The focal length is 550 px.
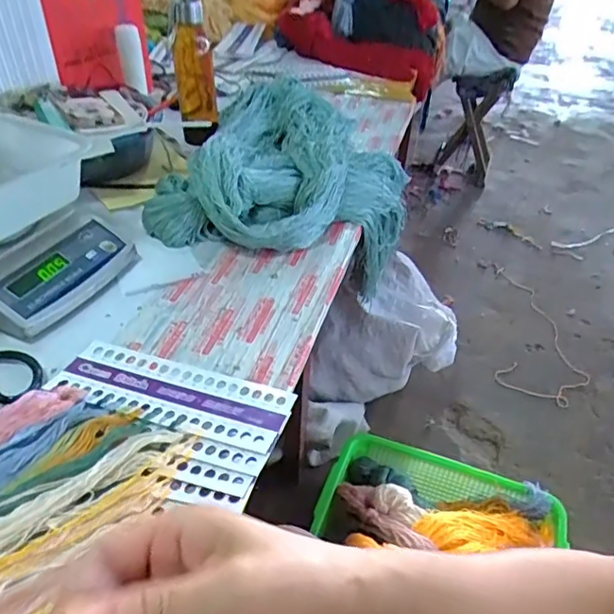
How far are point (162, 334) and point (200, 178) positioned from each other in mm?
226

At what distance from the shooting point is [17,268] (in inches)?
25.78

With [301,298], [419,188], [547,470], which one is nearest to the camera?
[301,298]

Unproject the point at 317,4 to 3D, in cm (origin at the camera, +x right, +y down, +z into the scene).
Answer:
(2.8, -74.5, 138.7)

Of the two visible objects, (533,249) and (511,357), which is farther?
(533,249)

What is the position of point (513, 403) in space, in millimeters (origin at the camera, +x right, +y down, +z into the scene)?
(541, 254, 1409)

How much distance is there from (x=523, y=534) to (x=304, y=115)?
0.876 m

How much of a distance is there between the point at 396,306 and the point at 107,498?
82.4 centimetres

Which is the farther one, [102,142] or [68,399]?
[102,142]

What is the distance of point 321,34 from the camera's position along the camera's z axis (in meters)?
1.441

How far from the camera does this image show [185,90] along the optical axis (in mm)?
966

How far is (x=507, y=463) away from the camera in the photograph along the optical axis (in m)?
1.260

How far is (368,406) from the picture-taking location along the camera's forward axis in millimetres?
1315

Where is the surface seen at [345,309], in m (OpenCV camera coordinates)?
(0.081, 0.005, 1.149)

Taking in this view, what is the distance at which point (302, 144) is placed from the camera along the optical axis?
35.94 inches

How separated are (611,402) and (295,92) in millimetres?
1130

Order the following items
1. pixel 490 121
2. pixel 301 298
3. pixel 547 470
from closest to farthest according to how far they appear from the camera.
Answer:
pixel 301 298 → pixel 547 470 → pixel 490 121

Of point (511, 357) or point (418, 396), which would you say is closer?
point (418, 396)

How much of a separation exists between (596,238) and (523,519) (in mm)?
1356

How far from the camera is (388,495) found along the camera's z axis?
38.90 inches

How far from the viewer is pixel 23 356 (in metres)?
0.595

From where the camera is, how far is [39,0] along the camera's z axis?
0.941 meters

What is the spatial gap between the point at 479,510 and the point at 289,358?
2.138ft
